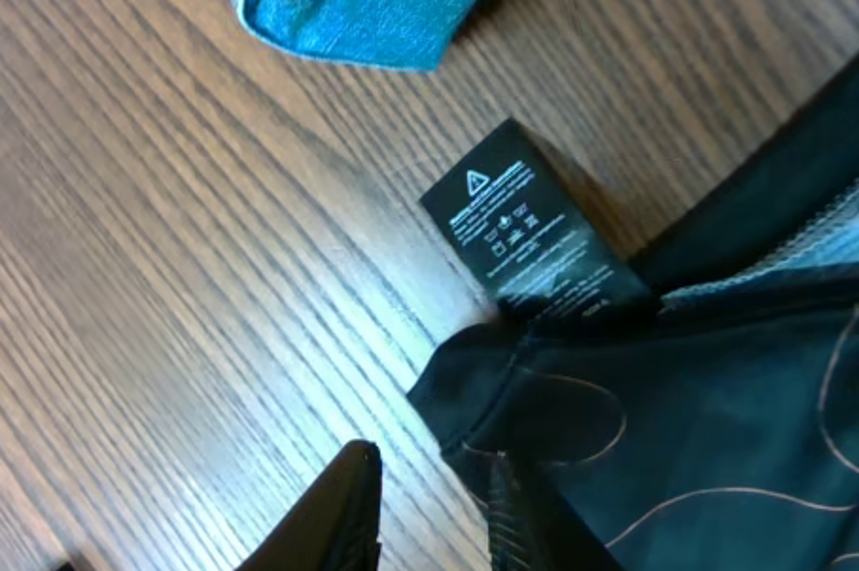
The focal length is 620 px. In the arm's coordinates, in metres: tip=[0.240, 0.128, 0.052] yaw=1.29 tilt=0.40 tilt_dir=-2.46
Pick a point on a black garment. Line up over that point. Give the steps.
Black garment: pixel (780, 432)
Spot straight below the gripper: (495, 376)
Error right in the image ≈ 0.058 m
Error up in the image ≈ -0.008 m
Image right, in the arm's axes = (cos(yaw), sin(yaw)) = (cos(1.29), sin(1.29)) = (0.277, 0.961)
Image up, in the arm's axes = (-sin(yaw), cos(yaw)) = (-0.961, 0.277)
Move = error right · image right + error up · image up = 0.058 · (0.277, 0.961) + (-0.008) · (-0.961, 0.277) = (0.024, 0.054) m
Goal = tip + move = (0.240, 0.128) + (0.024, 0.054) = (0.264, 0.182) m
Distance to move = √(0.024² + 0.054²) = 0.059 m
Already lined up (within 0.02 m)? 0.059 ≥ 0.02, so no
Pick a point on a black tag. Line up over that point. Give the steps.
Black tag: pixel (519, 233)
Spot straight below the gripper: (495, 376)
Error right in the image ≈ 0.000 m
Error up in the image ≈ 0.027 m
Image right, in the arm's axes = (cos(yaw), sin(yaw)) = (cos(1.29), sin(1.29)) = (0.277, 0.961)
Image up, in the arm's axes = (-sin(yaw), cos(yaw)) = (-0.961, 0.277)
Move = error right · image right + error up · image up = 0.000 · (0.277, 0.961) + 0.027 · (-0.961, 0.277) = (-0.026, 0.007) m
Goal = tip + move = (0.240, 0.128) + (-0.026, 0.007) = (0.214, 0.135) m
Distance to move = √((-0.026)² + 0.007²) = 0.027 m
Already lined up (within 0.02 m)? 0.027 ≥ 0.02, so no
